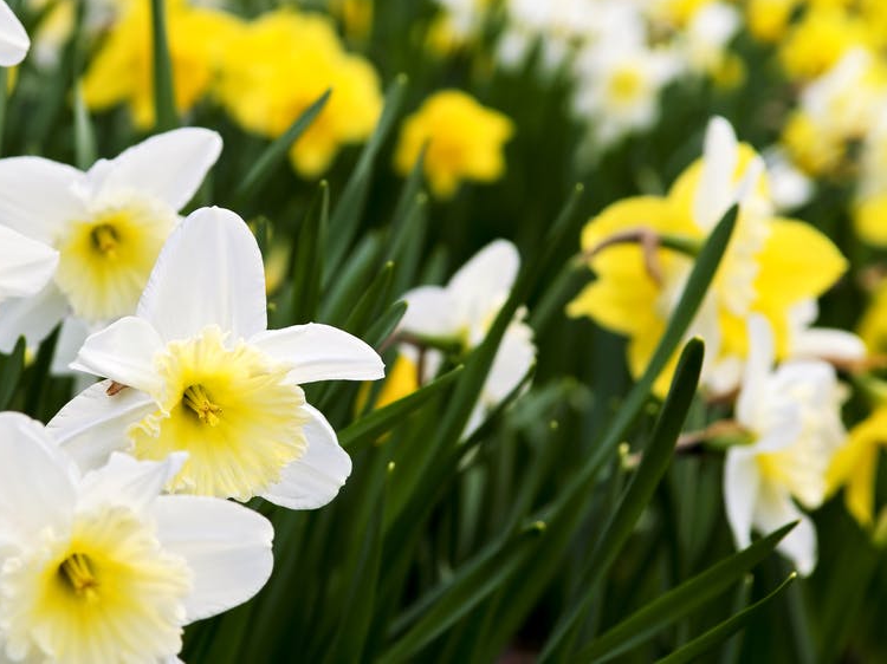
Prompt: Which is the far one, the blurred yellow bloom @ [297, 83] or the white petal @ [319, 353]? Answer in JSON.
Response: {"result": "blurred yellow bloom"}

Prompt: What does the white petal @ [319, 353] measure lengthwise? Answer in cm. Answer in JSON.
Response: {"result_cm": 3.6}

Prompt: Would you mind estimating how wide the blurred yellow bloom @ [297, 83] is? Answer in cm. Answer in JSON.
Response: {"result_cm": 9.5}

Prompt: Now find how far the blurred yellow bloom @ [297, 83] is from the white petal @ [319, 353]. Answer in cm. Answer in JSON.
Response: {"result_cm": 61.9}

